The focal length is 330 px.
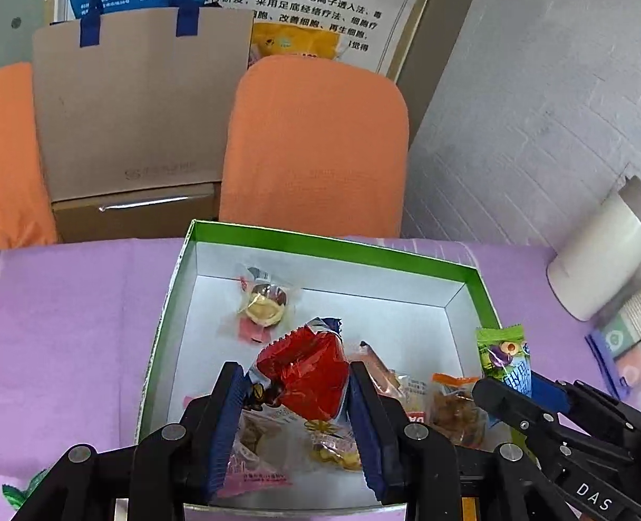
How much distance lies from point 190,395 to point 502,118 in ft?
2.802

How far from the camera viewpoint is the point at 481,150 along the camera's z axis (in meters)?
0.754

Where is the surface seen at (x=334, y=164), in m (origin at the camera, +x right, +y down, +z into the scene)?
(0.029, -0.180, 0.595)

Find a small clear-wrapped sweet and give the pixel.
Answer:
[264, 307]

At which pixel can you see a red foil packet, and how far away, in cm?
(309, 376), 10.6 cm

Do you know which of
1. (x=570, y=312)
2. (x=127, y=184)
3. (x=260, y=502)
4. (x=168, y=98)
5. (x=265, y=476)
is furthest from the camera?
(x=127, y=184)

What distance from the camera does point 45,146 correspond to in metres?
0.441

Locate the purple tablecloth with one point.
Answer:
[56, 339]

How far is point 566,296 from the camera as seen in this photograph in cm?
43.8

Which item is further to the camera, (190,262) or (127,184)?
(127,184)

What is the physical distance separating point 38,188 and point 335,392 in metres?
0.742

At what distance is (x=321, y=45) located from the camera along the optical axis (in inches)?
28.01

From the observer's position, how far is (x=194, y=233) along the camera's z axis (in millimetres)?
252

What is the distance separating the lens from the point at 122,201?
0.579m

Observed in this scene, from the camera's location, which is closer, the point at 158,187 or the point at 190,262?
the point at 190,262

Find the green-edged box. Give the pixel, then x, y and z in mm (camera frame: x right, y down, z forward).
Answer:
(478, 281), at (162, 19, 305)

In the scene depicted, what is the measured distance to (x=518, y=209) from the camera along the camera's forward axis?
66.0 centimetres

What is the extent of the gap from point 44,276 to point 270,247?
0.787 ft

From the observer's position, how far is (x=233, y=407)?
0.291 ft

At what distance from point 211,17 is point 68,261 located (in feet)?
1.563

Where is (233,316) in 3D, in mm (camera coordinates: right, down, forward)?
(-77, 49, 279)
